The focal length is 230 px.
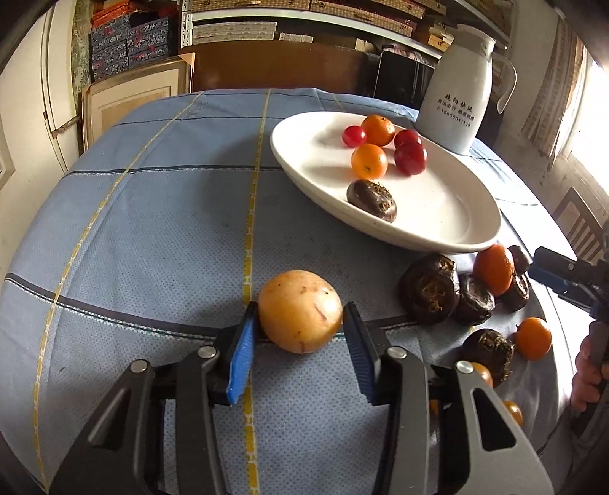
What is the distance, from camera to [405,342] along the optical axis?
126 mm

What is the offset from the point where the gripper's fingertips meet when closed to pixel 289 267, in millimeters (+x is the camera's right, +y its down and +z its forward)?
(-7, -24, 22)

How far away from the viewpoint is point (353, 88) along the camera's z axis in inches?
37.28

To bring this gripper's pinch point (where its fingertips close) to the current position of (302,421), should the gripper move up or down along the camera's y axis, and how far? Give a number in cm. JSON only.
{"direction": "down", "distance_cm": 4.9}

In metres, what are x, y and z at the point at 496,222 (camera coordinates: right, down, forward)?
(0.190, -0.028, 0.167)

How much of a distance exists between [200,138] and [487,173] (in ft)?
1.747

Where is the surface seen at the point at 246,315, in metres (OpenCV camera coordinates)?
(-0.025, 0.030, 0.105)

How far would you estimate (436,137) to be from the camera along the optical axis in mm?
385

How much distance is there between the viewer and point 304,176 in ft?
0.490

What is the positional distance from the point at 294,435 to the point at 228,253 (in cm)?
11.8

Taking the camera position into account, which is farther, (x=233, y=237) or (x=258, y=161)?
(x=258, y=161)

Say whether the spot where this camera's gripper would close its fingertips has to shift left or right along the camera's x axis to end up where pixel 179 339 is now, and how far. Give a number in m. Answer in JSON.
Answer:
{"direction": "left", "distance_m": 0.067}

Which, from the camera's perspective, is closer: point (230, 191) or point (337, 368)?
point (337, 368)

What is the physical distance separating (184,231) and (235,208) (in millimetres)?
45

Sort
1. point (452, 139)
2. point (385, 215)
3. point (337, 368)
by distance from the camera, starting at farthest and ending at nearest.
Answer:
point (452, 139) → point (385, 215) → point (337, 368)

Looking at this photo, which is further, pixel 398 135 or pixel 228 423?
pixel 398 135

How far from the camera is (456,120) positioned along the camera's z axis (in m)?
0.334

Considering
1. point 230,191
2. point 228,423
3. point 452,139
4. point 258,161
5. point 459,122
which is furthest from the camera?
point 452,139

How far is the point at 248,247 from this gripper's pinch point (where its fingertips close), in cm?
5.9

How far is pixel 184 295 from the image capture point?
0.422 feet

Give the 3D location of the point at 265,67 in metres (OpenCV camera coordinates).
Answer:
(-0.161, -0.837, 0.826)

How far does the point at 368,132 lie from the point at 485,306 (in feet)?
0.798

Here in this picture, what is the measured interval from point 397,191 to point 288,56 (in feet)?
3.373

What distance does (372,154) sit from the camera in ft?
0.636

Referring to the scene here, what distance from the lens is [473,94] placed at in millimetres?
283

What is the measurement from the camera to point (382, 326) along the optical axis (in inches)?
5.20

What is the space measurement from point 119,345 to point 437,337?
7.86 inches
